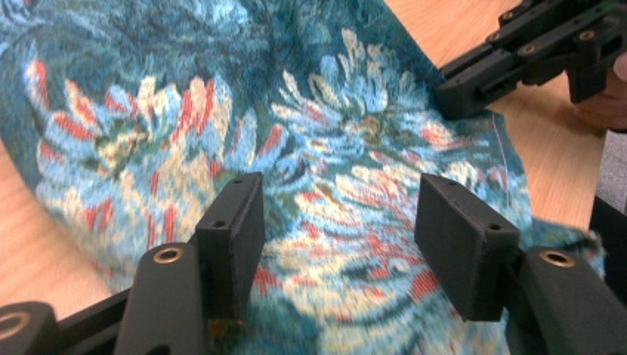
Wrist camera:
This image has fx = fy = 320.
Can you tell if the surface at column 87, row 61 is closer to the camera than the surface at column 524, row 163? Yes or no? Yes.
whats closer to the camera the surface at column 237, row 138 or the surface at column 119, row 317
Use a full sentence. Comparing the surface at column 237, row 138 and the surface at column 119, row 317, the smaller distance from the camera belongs to the surface at column 119, row 317.
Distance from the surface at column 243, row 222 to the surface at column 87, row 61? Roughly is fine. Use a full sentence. In the real scene, the surface at column 87, row 61 and the surface at column 243, row 222 are separated by 10 centimetres, point to point.
